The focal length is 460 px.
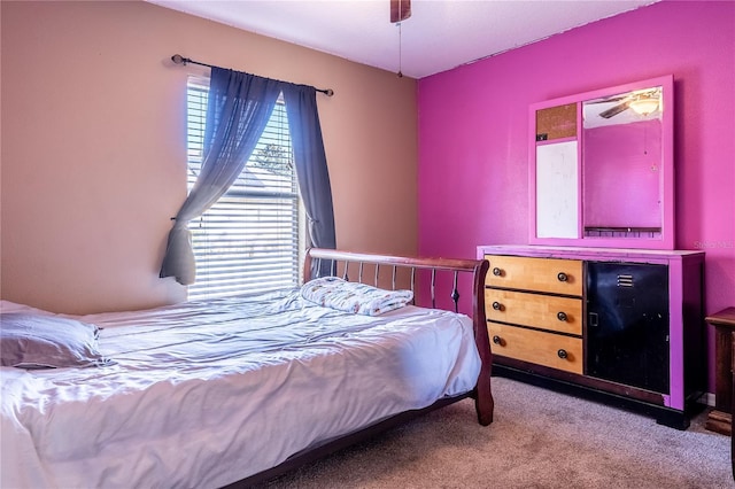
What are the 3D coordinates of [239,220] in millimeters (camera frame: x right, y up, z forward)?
(-906, 167, 3248)

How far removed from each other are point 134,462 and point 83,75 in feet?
7.36

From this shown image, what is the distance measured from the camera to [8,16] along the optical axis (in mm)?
2377

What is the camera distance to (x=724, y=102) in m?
2.58

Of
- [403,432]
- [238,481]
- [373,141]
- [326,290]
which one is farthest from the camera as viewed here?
[373,141]

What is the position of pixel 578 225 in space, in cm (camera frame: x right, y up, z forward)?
(143, 13, 312)

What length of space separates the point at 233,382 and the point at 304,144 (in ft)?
7.42

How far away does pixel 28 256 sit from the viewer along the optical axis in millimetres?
2449

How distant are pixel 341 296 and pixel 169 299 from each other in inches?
46.7

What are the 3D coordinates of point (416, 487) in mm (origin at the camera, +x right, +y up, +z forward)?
(191, -951, 1797)

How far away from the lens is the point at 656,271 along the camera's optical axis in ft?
7.91

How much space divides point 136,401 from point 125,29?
2347 millimetres

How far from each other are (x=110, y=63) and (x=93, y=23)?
0.22 metres

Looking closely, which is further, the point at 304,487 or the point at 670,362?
the point at 670,362

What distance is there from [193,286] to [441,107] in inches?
102

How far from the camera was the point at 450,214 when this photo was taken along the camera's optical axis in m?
4.07

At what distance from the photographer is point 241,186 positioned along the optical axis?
3248 mm

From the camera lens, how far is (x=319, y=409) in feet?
5.50

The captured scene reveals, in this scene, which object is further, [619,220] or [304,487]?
[619,220]

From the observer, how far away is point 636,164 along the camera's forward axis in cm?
286

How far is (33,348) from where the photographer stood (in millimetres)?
1594

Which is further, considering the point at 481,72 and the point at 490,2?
the point at 481,72

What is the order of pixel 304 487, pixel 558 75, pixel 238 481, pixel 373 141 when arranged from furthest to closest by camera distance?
pixel 373 141 → pixel 558 75 → pixel 304 487 → pixel 238 481
